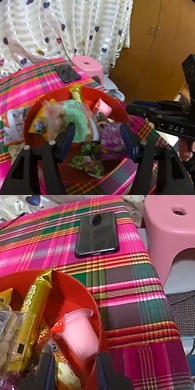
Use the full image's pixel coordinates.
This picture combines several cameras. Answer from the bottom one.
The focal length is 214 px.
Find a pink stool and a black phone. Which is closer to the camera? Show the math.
Pink stool: pixel (182, 237), depth: about 43.7 cm
Black phone: pixel (97, 234), depth: about 37.8 cm
Comparison: 37.8 < 43.7
Closer: black phone
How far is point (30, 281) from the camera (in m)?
0.271
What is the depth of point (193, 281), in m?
0.530
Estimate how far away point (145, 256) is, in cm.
31.2
